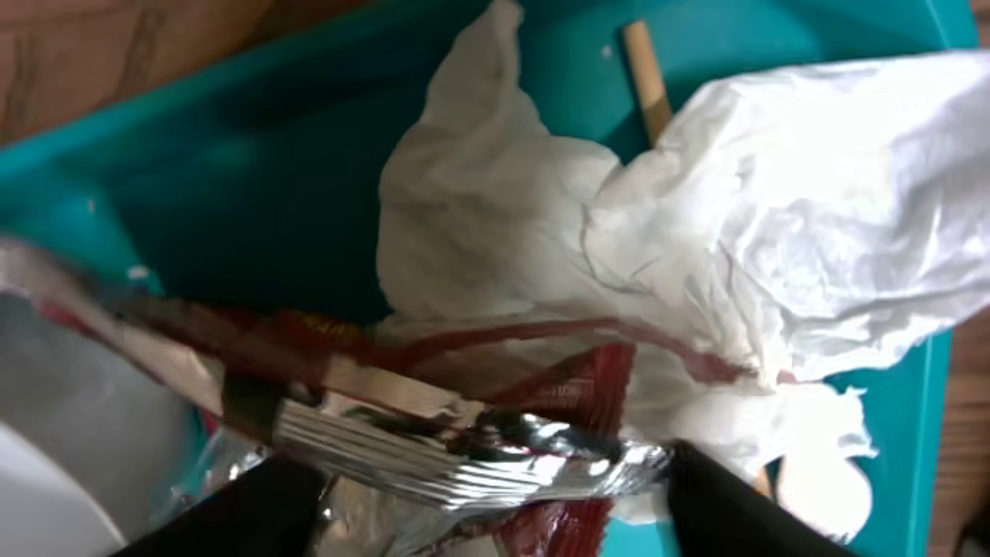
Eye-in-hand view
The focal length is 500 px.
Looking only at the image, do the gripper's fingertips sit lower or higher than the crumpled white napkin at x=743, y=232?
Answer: The gripper's fingertips are lower in the image.
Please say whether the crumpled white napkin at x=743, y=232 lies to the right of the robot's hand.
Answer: yes
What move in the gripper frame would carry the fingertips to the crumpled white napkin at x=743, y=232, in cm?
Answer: Move the gripper 4.5 centimeters to the right, 4.0 centimeters up and 1.4 centimeters forward.
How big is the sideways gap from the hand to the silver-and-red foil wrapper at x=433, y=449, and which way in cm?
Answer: Should be 0.9 centimeters to the left.
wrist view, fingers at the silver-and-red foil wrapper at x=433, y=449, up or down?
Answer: Up in the wrist-cam view.
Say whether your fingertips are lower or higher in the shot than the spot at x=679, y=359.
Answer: The fingertips are lower in the shot.
